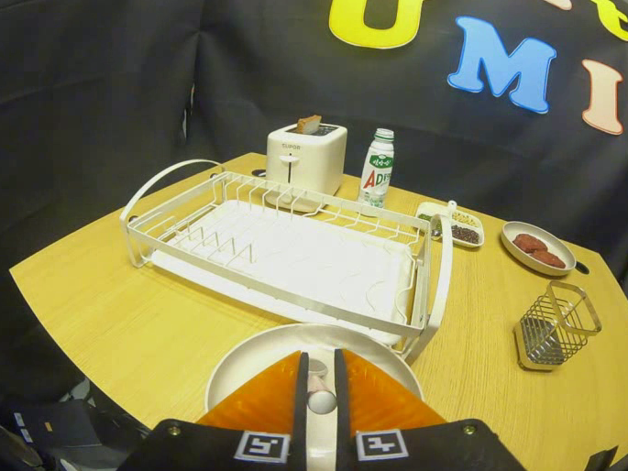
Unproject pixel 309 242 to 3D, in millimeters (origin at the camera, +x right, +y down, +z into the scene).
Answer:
(-7, 13, 482)

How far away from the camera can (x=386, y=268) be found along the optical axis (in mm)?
436

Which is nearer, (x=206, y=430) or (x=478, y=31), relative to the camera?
(x=206, y=430)

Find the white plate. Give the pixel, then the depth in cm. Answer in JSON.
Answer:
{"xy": [253, 363], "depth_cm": 25.0}

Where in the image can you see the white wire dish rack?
[290,248]

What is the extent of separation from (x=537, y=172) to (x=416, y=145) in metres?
0.413

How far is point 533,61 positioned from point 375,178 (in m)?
0.736

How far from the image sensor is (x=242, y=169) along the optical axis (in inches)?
31.94

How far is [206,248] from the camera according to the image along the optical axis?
0.447 meters

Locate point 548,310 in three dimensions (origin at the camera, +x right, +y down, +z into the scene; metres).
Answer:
(0.333, 0.122, 0.319)

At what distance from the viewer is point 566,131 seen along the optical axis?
0.632 meters

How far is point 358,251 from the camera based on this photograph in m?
0.470

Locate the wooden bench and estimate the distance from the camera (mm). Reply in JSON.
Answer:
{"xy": [115, 326], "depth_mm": 296}

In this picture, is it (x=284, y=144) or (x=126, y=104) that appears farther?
(x=126, y=104)

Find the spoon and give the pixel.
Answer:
[322, 399]

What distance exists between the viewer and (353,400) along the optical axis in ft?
0.309

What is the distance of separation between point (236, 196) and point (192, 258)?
1.010 feet

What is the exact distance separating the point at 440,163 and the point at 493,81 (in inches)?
14.25

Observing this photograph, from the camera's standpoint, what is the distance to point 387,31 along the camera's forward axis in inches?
27.19

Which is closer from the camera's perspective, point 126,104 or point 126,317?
point 126,317

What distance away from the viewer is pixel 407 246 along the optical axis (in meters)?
0.487

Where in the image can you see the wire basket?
[556, 326]
